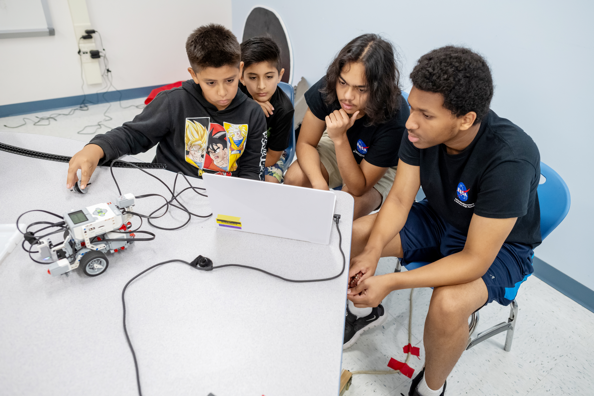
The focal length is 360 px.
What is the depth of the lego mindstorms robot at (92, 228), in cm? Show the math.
Edge pixels: (39, 252), (131, 225)
Real size: about 21.2 cm
Apparent size = sqrt((131 - 39)^2 + (252 - 225)^2) = 96 px
Depth = focal length * real size / apparent size = 360 * 21.2 / 96 = 79.5 cm
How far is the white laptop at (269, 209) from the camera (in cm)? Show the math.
Edge pixels: (206, 193), (334, 213)
Real size: about 32.6 cm
Apparent size = sqrt((334 - 206)^2 + (213 - 193)^2) = 130 px
Depth = focal length * real size / apparent size = 360 * 32.6 / 130 = 90.3 cm
